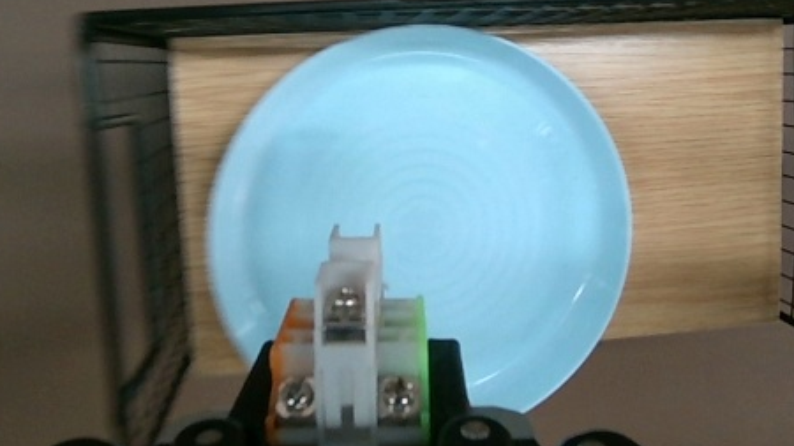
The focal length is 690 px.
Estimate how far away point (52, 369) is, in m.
0.457
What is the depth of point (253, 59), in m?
0.297
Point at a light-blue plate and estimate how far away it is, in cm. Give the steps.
Pixel: (436, 133)
Endpoints: (219, 168), (629, 247)
Size in the image = √((629 − 219)² + (247 − 168)²) = 418 px
Real size ≈ 18.4 cm
Depth = focal length × real size / size in the image = 690 × 18.4 / 418 = 30.4 cm
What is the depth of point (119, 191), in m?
0.452
